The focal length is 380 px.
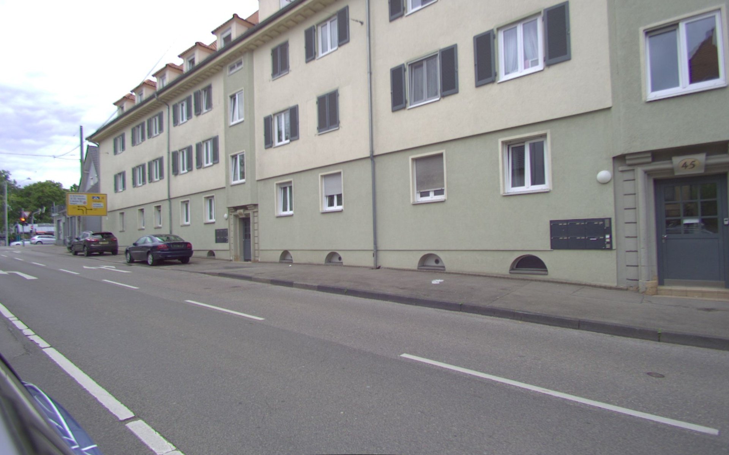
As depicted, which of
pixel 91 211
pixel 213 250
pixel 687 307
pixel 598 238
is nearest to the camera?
pixel 687 307

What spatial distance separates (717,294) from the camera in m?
7.41

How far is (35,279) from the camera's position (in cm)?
1410

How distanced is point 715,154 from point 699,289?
8.62 feet

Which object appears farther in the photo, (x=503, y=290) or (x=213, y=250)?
(x=213, y=250)

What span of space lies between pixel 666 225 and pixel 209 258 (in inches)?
764

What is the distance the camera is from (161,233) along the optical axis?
24.3 meters

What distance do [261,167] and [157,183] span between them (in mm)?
11746

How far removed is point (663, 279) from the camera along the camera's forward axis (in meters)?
8.17

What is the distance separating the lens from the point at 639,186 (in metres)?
8.16

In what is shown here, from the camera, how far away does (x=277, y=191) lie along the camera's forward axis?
654 inches

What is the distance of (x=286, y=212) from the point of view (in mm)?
16853

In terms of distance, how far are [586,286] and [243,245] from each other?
1484 centimetres

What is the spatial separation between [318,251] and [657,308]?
1054 centimetres

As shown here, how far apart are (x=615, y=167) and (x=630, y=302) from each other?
3018 mm

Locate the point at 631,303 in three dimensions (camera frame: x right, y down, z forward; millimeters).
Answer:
(5096, 1405, 7068)

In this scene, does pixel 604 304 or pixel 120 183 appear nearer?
pixel 604 304

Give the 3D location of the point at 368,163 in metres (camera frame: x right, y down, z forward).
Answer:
(0.35, -2.10, 13.08)

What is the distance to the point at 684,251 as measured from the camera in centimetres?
798

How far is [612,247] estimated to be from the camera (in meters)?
8.47

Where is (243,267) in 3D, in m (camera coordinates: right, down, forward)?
(-5.23, 1.83, 17.25)

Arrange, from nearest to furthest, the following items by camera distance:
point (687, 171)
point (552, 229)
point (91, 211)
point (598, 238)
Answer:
point (687, 171) → point (598, 238) → point (552, 229) → point (91, 211)

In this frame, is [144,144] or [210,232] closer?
[210,232]
